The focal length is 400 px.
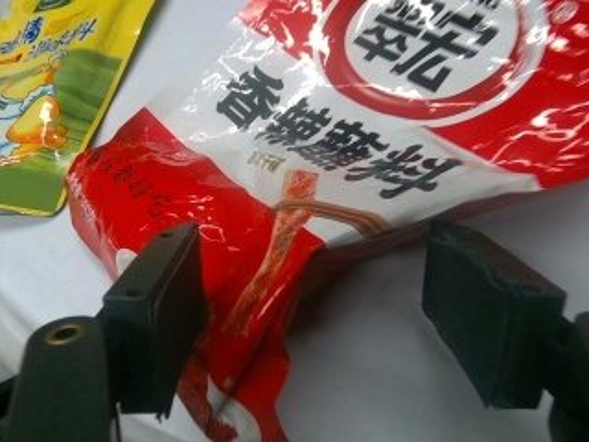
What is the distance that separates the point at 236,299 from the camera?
0.091m

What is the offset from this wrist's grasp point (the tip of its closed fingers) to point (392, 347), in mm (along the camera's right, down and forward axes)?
(23, 29, 2)

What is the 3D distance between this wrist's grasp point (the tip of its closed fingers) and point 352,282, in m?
0.023

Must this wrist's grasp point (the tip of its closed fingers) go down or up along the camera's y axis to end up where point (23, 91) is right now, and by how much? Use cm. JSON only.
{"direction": "up", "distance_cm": 7.5}

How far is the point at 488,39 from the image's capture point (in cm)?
13.8

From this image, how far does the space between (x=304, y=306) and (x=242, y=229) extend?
3.6cm

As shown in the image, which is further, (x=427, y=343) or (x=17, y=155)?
(x=17, y=155)

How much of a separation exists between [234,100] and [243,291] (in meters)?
0.107

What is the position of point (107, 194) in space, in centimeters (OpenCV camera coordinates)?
(-7.0, -1.0, 14.7)

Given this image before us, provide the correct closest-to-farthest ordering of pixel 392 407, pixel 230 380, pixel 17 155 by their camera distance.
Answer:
pixel 230 380 → pixel 392 407 → pixel 17 155

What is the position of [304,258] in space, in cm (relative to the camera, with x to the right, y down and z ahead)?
(0.2, 0.8, 8.5)

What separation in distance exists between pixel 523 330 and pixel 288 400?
0.071m

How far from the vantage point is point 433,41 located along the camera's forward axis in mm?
146

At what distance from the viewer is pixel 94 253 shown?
0.511 feet

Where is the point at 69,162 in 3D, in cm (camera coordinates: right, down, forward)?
(-10.8, -2.8, 18.7)

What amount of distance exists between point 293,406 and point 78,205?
112 millimetres

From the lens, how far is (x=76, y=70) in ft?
0.678

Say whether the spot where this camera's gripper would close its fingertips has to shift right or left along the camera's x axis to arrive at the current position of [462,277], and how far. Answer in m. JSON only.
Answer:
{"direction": "right", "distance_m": 0.028}

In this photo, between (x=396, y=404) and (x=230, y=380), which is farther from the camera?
(x=396, y=404)

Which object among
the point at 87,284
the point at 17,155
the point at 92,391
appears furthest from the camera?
the point at 17,155

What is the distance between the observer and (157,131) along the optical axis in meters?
0.179

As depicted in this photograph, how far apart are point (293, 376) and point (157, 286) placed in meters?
0.064

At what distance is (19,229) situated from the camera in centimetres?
18.3

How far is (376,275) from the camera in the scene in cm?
12.6

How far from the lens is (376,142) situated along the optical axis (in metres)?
0.134

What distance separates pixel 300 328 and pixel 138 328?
0.218 ft

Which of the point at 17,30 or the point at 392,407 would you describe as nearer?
the point at 392,407
